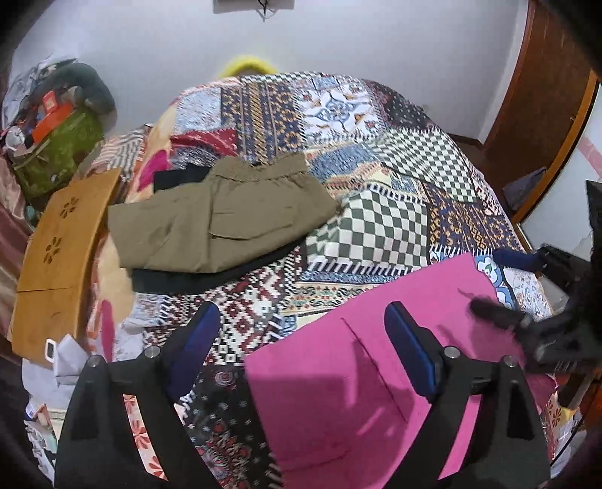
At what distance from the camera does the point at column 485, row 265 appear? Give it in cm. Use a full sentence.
The camera depth at the point at column 485, row 265 is 30.9 cm.
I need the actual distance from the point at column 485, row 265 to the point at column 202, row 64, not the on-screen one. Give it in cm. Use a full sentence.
The segment joining the point at column 485, row 265 and the point at column 202, row 64 has a length of 146.5 cm.
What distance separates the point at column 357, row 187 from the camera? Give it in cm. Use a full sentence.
The range from the camera to the point at column 357, row 187 is 29.8 cm.
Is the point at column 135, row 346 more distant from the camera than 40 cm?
no
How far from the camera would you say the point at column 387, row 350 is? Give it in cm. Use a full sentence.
The z-distance from the camera to the point at column 387, row 350 is 16.6 cm.
